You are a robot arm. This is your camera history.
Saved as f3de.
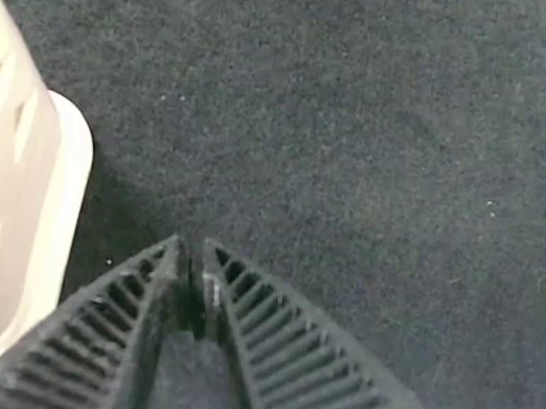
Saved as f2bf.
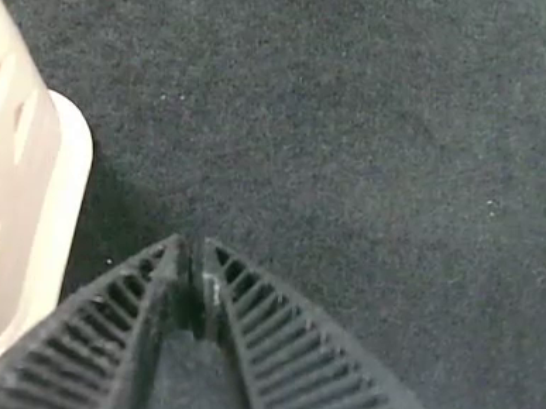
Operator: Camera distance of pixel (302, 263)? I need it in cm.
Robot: 16.3 cm
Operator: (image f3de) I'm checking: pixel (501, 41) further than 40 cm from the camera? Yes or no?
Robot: no
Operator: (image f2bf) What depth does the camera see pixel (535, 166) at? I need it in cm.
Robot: 17.7 cm
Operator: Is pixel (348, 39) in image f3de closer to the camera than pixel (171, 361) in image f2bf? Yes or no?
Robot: no
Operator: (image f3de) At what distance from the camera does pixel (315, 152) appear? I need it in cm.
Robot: 17.0 cm
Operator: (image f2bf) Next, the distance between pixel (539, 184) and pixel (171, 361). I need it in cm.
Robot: 10.8 cm
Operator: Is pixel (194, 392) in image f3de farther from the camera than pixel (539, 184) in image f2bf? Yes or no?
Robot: no
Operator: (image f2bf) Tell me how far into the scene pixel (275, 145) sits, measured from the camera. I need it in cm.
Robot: 16.9 cm
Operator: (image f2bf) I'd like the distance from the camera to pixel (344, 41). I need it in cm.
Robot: 17.9 cm
